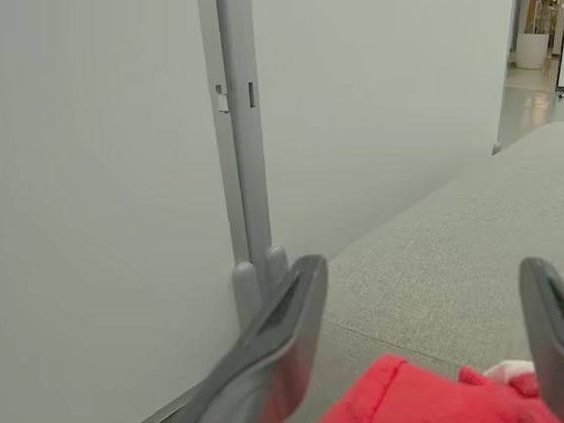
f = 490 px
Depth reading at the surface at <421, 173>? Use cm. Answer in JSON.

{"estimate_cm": 115.6}

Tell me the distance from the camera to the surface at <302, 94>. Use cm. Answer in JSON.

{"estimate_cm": 81.3}

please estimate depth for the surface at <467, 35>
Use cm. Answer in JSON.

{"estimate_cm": 116.9}

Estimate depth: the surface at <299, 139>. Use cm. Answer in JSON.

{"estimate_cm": 82.9}

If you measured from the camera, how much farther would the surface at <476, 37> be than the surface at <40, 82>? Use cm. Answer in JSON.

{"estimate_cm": 65.5}

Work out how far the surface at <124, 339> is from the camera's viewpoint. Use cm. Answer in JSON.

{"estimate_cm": 67.6}

